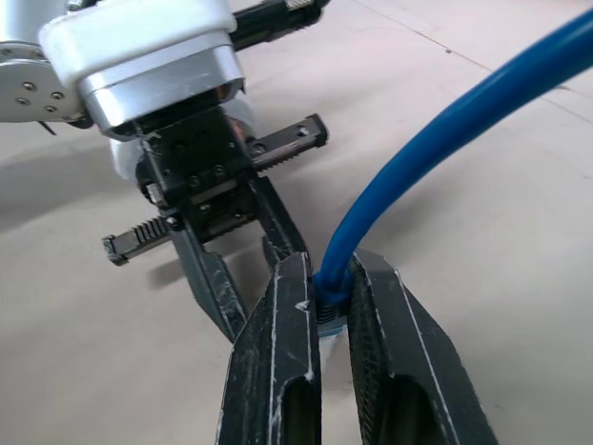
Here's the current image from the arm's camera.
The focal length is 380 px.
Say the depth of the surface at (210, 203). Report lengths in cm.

15.2 cm

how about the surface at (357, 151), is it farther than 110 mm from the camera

Yes

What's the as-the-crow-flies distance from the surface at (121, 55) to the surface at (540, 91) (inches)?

3.6 in

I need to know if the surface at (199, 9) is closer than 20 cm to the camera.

Yes

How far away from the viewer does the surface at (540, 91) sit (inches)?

2.0 in

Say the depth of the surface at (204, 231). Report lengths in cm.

15.5 cm

